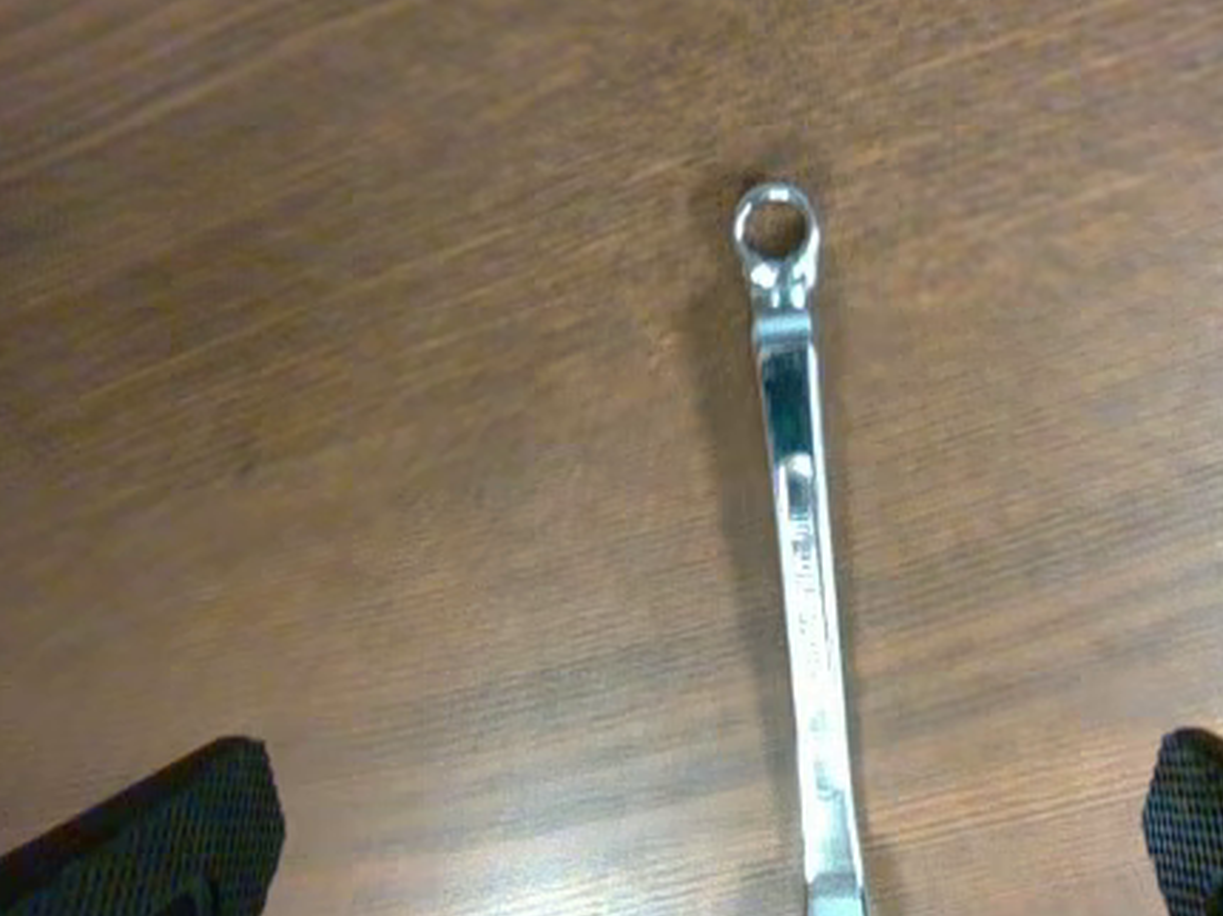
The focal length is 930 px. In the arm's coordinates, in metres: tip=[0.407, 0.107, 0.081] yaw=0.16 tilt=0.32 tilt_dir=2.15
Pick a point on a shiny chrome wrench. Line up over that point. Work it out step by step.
Shiny chrome wrench: at (783, 280)
Where the gripper would land: (772, 565)
Error right in the image ≈ 0.000 m
Error up in the image ≈ 0.053 m
Image right, in the arm's axes = (cos(yaw), sin(yaw)) = (cos(0.16), sin(0.16)) = (0.987, 0.159)
Image up, in the arm's axes = (-sin(yaw), cos(yaw)) = (-0.159, 0.987)
Move = error right × image right + error up × image up = 0.000 × (0.987, 0.159) + 0.053 × (-0.159, 0.987) = (-0.008, 0.052) m
Goal = tip + move = (0.407, 0.107) + (-0.008, 0.052) = (0.399, 0.159) m
Distance to move = √((-0.008)² + 0.052²) = 0.053 m
Lined up before moving (within 0.02 m)? 0.053 ≥ 0.02, so no
